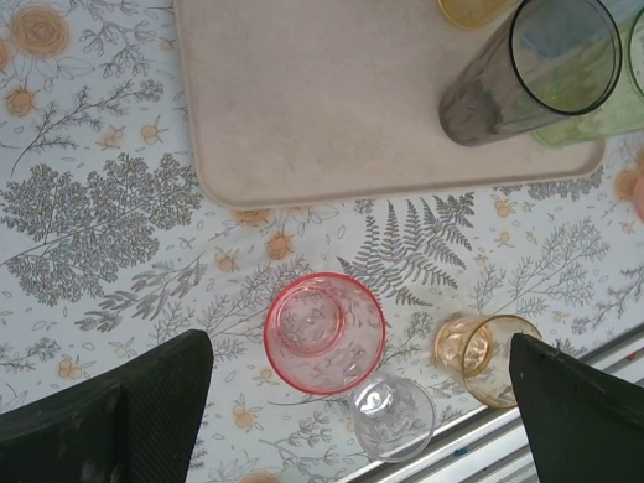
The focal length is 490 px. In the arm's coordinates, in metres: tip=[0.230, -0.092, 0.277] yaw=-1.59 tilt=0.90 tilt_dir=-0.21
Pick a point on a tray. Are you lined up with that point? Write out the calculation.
Tray: at (316, 81)
Where the gripper would land if it went straight down: (290, 305)
Offset right in the image ~ 0.021 m
Offset up in the image ~ 0.189 m
Image right, in the arm's axes = (cos(yaw), sin(yaw)) = (cos(-1.59), sin(-1.59)) = (-0.019, -1.000)
Image up, in the arm's axes = (-sin(yaw), cos(yaw)) = (1.000, -0.019)
Move = offset right * image right + offset up * image up = 0.021 * (-0.019, -1.000) + 0.189 * (1.000, -0.019) = (0.189, -0.025) m
Target = tip + move = (0.230, -0.092) + (0.189, -0.025) = (0.419, -0.117) m
Length of the move = sqrt(0.189**2 + (-0.025)**2) = 0.191 m
Lined up (within 0.02 m)? 0.191 >= 0.02, so no
